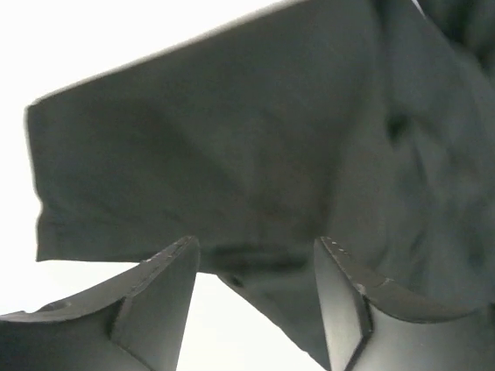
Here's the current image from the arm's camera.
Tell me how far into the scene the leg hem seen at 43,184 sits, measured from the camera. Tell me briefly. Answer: The camera is 20.2 centimeters from the leg hem seen at 43,184.
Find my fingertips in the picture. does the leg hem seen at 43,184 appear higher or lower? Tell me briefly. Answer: In the picture, the leg hem seen at 43,184 appears higher than the fingertips.
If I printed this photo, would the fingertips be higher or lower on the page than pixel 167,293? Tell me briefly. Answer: The fingertips are higher in the photo.
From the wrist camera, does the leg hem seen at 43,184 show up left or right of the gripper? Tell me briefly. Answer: The leg hem seen at 43,184? left.
